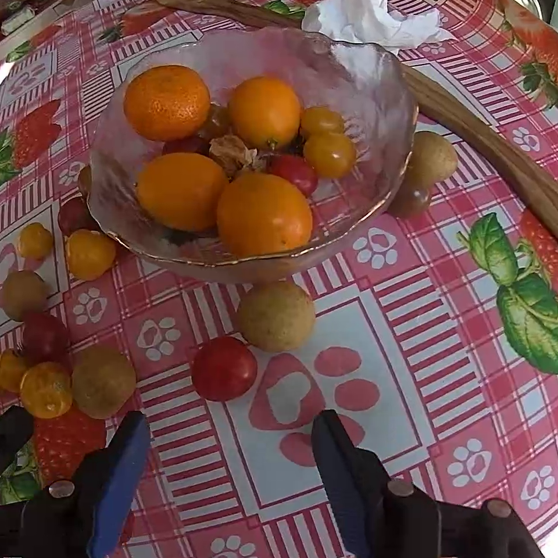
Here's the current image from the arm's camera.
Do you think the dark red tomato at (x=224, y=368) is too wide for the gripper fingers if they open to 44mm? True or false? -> false
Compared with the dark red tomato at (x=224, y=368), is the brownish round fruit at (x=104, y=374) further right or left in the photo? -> left
